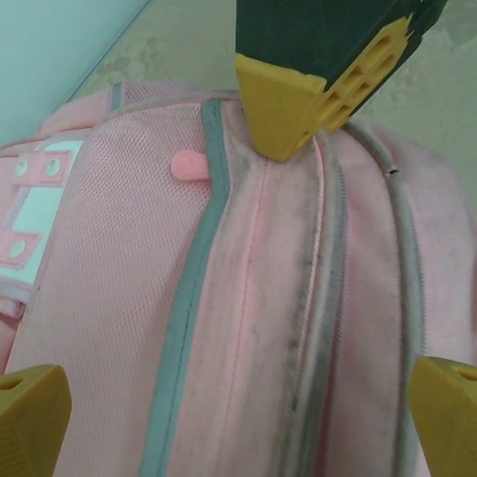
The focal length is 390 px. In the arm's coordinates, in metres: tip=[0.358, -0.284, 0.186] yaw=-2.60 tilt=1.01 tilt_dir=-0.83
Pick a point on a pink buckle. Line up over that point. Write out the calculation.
Pink buckle: pixel (42, 168)
Spot straight below the gripper: (319, 424)
Gap right in the picture ≈ -0.155 m
Gap up in the picture ≈ 0.152 m
Picture right, in the arm's axes = (cos(yaw), sin(yaw)) = (cos(-2.60), sin(-2.60)) = (-0.857, -0.516)
Picture up, in the arm's axes = (-sin(yaw), cos(yaw)) = (0.516, -0.857)
Move = gap right × picture right + gap up × picture up = -0.155 × (-0.857, -0.516) + 0.152 × (0.516, -0.857) = (0.211, -0.050) m
Target = tip + move = (0.358, -0.284) + (0.211, -0.050) = (0.569, -0.334) m
Distance to move = √(0.211² + (-0.050)²) = 0.217 m
Already lined up (within 0.02 m)? 0.217 ≥ 0.02, so no
